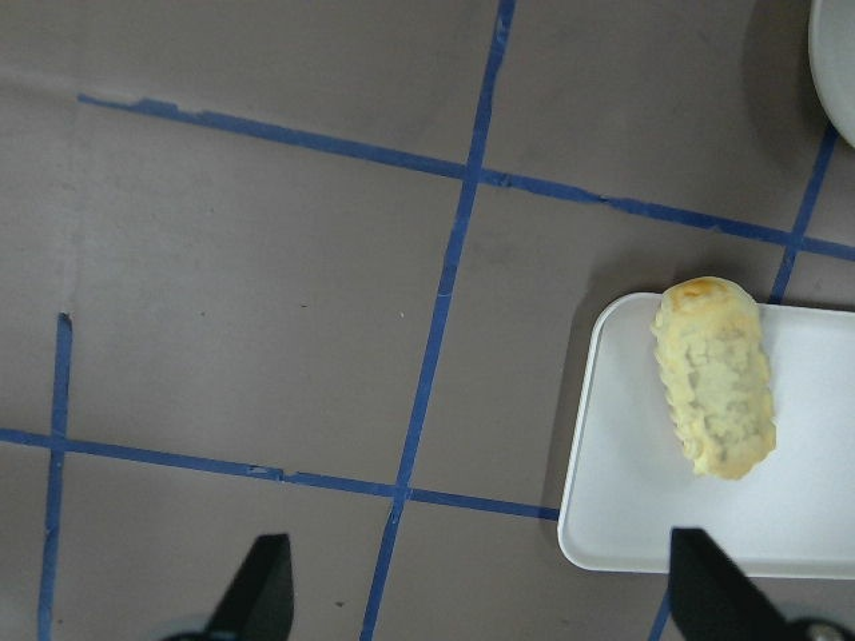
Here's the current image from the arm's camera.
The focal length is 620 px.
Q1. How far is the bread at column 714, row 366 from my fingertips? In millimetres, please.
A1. approximately 299 millimeters

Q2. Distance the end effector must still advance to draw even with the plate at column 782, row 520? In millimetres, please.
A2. approximately 318 millimeters

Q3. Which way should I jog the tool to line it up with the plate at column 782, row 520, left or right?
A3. right

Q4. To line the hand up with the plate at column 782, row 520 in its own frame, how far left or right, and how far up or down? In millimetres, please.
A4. right by 265 millimeters, down by 136 millimeters

